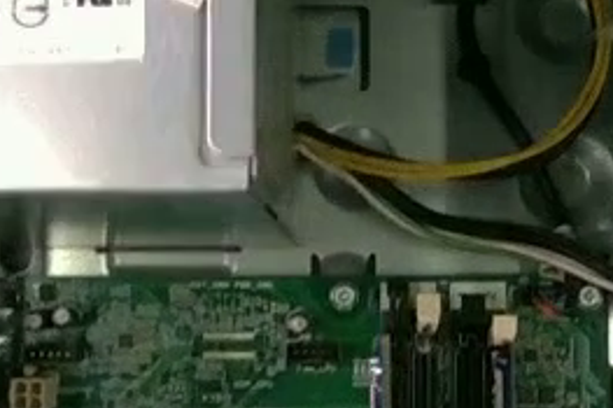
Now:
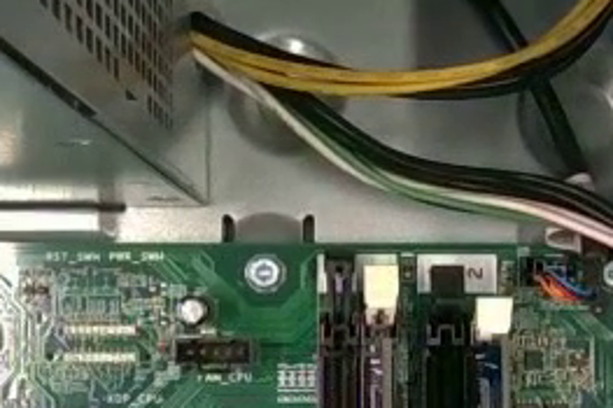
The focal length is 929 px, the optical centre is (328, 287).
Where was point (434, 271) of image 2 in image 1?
[464, 297]
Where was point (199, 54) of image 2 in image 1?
[300, 146]
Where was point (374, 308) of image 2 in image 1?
[422, 323]
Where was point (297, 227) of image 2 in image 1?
[364, 262]
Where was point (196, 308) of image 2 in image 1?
[302, 322]
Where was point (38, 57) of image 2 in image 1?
[273, 203]
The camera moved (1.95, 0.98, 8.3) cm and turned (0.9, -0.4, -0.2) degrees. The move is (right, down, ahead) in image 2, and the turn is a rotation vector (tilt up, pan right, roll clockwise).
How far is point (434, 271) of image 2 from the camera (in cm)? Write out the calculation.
Same point in image 1: (464, 297)
Lens distortion: small
With the camera's turn undone = (464, 297) rotated by (-0.9, 0.4, 0.2) degrees = (471, 312)
Parallax in y = 312 - 271 = 41 px
Pixels from centre = 312 - 287 = 25 px
Depth = (focal length * move down - pixels from centre * move ahead) / parallax = (929 * 0.98 - 25 * 8.3) / 41 = (910.42 - 207.5) / 41 = 702.92 / 41 = 17.1 cm
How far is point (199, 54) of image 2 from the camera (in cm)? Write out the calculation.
Same point in image 1: (300, 146)
Lens distortion: small
With the camera's turn undone = (300, 146) rotated by (-0.9, 0.4, 0.2) degrees = (307, 161)
Parallax in x = 307 - 199 = 108 px
Pixels from centre = 307 - 328 = -21 px
Depth = (focal length * move right - pixels from centre * move ahead) / parallax = (929 * 1.95 - (-21) * 8.3) / 108 = (1811.55 - (-174.3)) / 108 = 1985.85 / 108 = 18.4 cm
